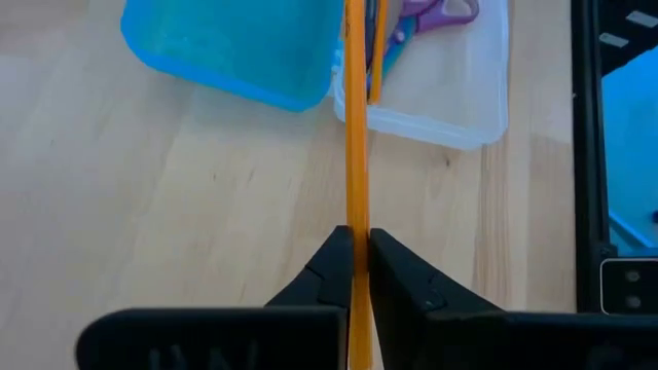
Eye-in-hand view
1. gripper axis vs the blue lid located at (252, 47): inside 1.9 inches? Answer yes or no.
no
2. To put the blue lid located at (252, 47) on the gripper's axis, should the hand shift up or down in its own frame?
up
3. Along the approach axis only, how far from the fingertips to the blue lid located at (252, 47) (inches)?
7.5 inches
